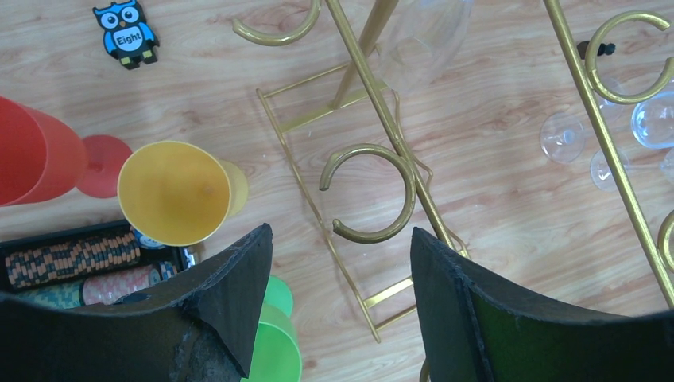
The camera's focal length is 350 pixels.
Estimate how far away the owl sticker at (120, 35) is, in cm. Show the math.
Physical size ≈ 5.3 cm
Opposite edges: (103, 41), (149, 27)
Apparent size = √((149 - 103)² + (41 - 27)²) = 48 px
Distance from the camera = focal length × physical size / apparent size = 350 × 5.3 / 48 = 38.6 cm
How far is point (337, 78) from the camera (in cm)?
44.8
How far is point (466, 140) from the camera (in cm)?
47.9
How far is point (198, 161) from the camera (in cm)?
32.5
